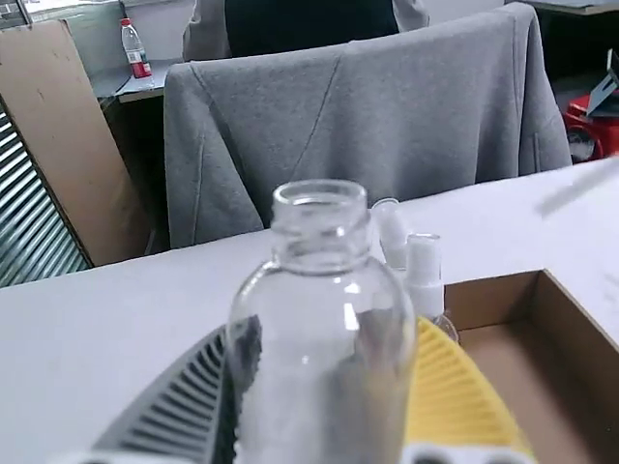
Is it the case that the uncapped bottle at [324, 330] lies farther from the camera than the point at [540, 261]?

No.

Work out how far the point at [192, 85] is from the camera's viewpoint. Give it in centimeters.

About 50.3 cm.

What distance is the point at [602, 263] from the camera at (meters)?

About 0.423 m.

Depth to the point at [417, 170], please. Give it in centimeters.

About 58.3 cm.

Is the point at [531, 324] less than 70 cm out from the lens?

Yes.

